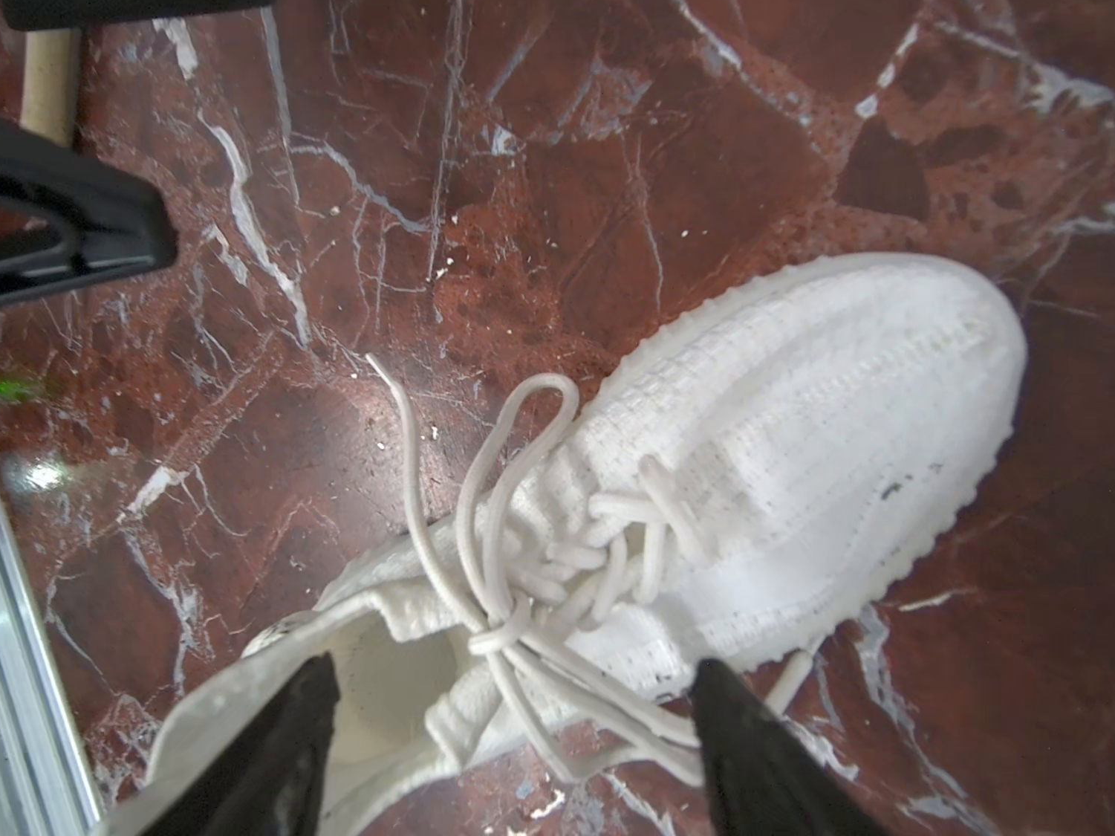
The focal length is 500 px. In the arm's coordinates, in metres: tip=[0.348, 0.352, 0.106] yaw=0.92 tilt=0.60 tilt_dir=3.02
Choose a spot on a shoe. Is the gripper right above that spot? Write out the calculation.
Shoe: pixel (701, 522)
Spot straight below the gripper: (545, 616)
Error right in the picture: about 0.037 m
Error up in the picture: about 0.019 m
Picture right, in the arm's axes = (cos(yaw), sin(yaw)) = (cos(0.92), sin(0.92)) = (0.606, 0.796)
Picture up, in the arm's axes = (-sin(yaw), cos(yaw)) = (-0.796, 0.606)
Move = error right * picture right + error up * picture up = 0.037 * (0.606, 0.796) + 0.019 * (-0.796, 0.606) = (0.007, 0.041) m
Goal = tip + move = (0.348, 0.352) + (0.007, 0.041) = (0.355, 0.393) m
Distance to move = sqrt(0.007^2 + 0.041^2) = 0.042 m
Lined up (within 0.02 m)? 0.042 >= 0.02, so no
